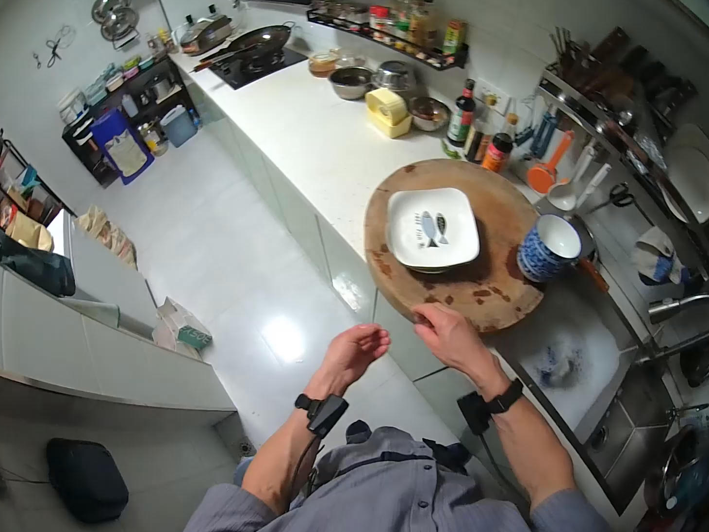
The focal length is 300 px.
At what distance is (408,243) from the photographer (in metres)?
0.629

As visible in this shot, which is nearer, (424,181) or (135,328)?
(424,181)

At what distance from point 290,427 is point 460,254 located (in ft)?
1.478

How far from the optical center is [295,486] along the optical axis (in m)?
0.355

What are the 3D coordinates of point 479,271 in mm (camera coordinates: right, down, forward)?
(280, 11, 631)

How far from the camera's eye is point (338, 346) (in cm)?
50.5

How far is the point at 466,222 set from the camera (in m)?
0.610

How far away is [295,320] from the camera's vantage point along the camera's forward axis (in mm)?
1479

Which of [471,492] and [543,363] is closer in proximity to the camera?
[471,492]

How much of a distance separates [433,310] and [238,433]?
1.316m

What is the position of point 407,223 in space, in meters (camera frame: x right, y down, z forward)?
(0.117, -0.093, 0.650)

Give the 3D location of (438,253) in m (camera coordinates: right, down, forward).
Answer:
(0.173, -0.027, 0.601)

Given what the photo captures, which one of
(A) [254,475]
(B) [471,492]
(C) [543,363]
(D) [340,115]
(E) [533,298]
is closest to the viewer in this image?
(B) [471,492]

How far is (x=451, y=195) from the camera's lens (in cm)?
63.2

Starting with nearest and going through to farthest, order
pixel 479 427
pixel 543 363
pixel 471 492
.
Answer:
1. pixel 471 492
2. pixel 479 427
3. pixel 543 363

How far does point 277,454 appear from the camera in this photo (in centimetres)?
37.4

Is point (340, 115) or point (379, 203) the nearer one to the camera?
point (379, 203)

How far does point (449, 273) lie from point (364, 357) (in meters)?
0.258

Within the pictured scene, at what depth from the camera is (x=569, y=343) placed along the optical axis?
70.2 centimetres

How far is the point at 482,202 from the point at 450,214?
0.141 meters

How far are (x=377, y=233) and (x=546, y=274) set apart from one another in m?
0.394

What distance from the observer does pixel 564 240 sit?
0.532m

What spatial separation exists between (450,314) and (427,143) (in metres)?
0.670
